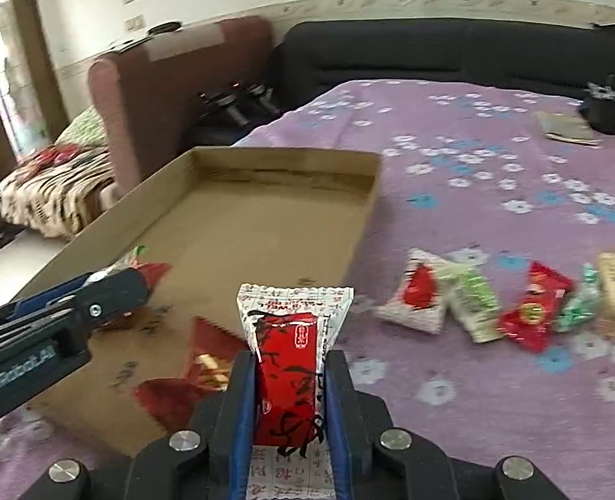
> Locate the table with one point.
column 496, row 409
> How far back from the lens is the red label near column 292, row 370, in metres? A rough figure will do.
Approx. 0.1 m.
